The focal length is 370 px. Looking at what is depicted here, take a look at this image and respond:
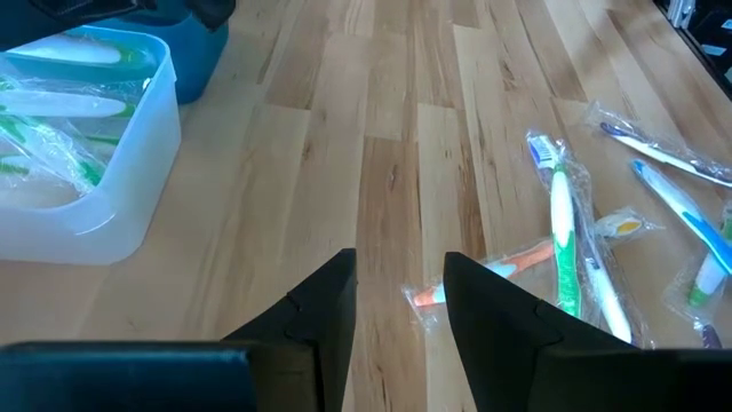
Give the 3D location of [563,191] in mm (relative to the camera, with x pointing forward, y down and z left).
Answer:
(265, -13, -140)

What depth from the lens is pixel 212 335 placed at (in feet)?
0.645

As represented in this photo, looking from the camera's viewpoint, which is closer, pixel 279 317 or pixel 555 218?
pixel 279 317

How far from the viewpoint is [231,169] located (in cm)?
26.0

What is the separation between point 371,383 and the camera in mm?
195

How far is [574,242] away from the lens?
244mm

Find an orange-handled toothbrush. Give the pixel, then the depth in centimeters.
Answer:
(531, 259), 25.3 centimeters

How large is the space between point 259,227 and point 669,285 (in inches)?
11.33

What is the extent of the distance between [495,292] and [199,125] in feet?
0.871

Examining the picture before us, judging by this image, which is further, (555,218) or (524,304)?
(555,218)

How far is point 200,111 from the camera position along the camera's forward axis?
11.29 inches

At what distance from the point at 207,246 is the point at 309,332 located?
0.186 m

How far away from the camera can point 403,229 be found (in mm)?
254

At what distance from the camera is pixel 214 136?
274 mm

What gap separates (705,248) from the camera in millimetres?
284

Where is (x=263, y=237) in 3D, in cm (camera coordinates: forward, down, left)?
(23.4, 1.8, 6.6)

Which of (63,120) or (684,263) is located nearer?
(63,120)

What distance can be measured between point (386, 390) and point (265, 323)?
153 millimetres
